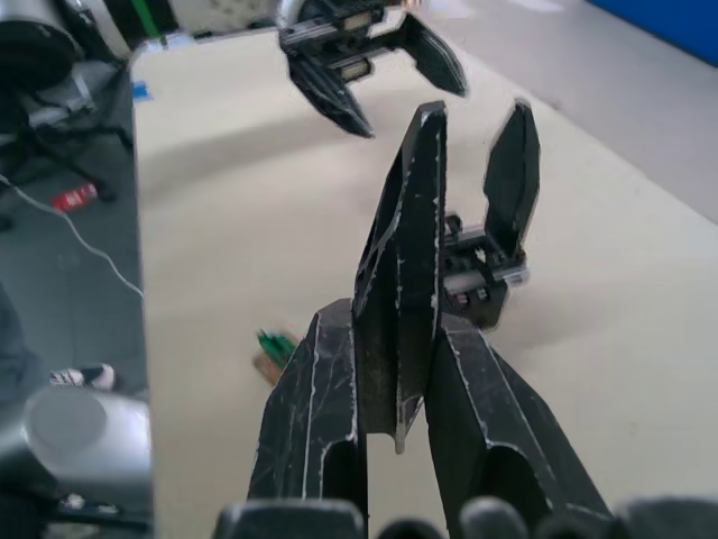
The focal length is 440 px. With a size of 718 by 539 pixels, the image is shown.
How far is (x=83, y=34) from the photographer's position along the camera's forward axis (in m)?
0.306

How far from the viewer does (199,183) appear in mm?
384

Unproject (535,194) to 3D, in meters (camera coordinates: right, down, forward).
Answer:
(0.078, -0.034, 0.196)

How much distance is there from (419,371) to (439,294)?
15 millimetres

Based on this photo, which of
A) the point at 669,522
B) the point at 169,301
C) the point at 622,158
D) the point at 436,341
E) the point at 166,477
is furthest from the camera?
the point at 622,158

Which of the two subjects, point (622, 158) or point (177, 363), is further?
point (622, 158)

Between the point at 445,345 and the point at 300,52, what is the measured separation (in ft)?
0.844

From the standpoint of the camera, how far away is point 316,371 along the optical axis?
0.066 metres

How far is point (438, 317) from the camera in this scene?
0.074 meters

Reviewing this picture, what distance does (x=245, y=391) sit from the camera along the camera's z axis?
0.799 feet

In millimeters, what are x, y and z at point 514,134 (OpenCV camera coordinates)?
(64, -58, 184)

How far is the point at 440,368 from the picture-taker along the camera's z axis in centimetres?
7.5

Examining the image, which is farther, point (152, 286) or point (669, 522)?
point (152, 286)

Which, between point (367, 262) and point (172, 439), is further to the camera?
point (172, 439)

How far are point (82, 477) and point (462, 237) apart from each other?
364 mm

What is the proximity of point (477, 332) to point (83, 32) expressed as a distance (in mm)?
361

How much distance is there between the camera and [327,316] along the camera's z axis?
0.080 meters

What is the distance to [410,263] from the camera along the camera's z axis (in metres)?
0.071

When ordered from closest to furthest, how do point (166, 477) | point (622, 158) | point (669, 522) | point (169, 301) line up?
point (669, 522) < point (166, 477) < point (169, 301) < point (622, 158)

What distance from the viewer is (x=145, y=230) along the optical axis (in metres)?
0.347

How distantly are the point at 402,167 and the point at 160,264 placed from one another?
0.291 meters

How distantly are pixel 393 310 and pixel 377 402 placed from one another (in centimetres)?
2.1

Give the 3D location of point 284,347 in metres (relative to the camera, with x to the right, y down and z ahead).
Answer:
(-0.044, 0.044, 0.253)
